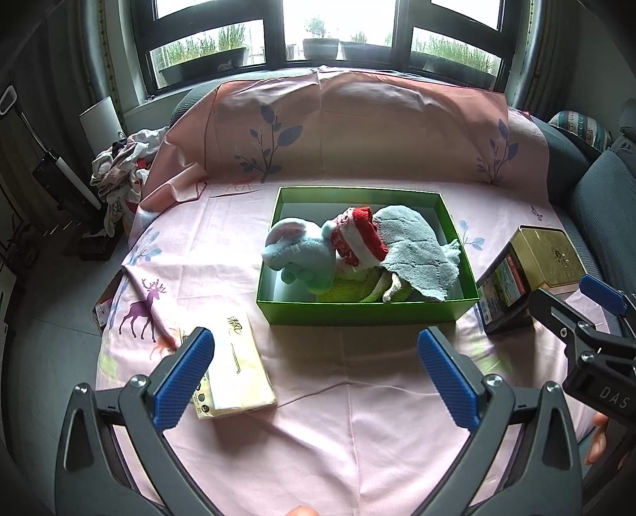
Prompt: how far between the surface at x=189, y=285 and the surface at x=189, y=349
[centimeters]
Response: About 29.6 centimeters

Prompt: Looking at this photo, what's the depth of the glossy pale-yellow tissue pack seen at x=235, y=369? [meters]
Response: About 0.229 meters

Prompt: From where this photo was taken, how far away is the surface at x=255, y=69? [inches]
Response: About 33.2 inches

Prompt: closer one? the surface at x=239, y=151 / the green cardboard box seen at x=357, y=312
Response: The green cardboard box seen at x=357, y=312

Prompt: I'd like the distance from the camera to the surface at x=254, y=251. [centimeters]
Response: About 38.8 centimeters

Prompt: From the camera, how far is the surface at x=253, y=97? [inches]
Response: About 17.6 inches

